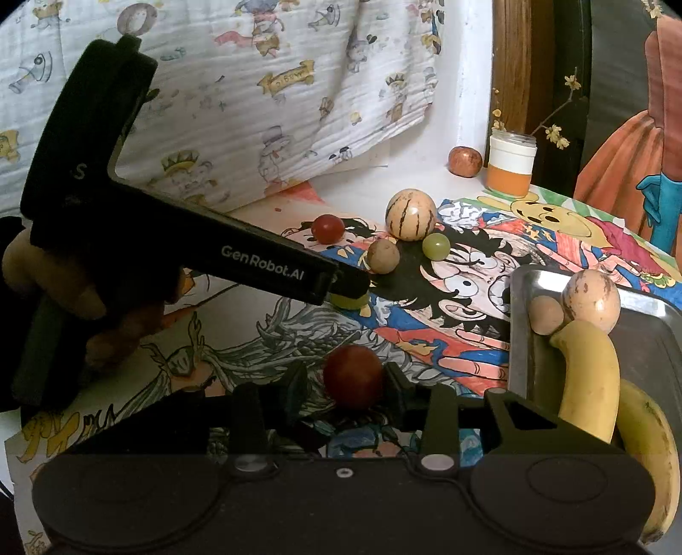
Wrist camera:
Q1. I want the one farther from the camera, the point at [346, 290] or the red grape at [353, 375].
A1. The point at [346, 290], I'd say.

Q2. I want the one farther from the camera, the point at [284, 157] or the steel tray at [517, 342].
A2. The point at [284, 157], I'd say.

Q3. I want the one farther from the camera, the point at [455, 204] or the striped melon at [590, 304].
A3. The point at [455, 204], I'd say.

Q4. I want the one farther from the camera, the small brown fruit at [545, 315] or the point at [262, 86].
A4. The point at [262, 86], I'd say.

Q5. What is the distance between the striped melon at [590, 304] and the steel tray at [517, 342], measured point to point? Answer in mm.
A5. Just about 61 millimeters.

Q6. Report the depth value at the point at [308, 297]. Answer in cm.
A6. Maybe 13.8 centimeters.

